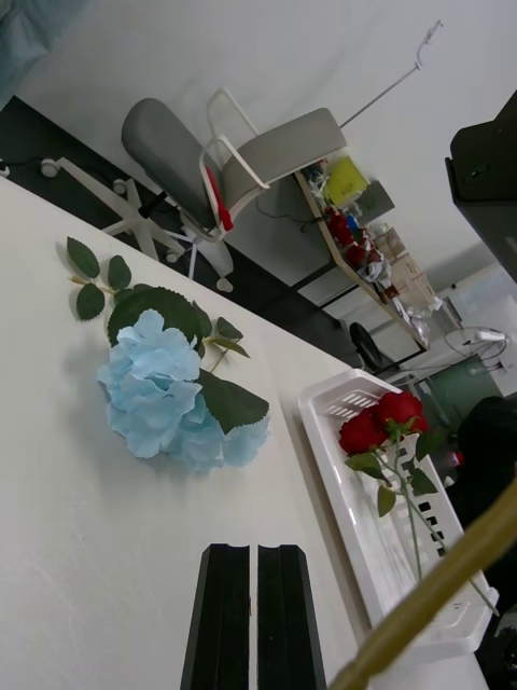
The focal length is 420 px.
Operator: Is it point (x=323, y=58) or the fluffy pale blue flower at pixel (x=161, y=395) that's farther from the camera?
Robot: point (x=323, y=58)
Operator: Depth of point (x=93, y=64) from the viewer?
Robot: approximately 166.8 cm
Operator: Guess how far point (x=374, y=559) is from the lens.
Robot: approximately 62.8 cm
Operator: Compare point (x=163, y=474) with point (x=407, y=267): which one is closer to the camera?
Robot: point (x=163, y=474)
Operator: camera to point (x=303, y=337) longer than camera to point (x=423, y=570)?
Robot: yes
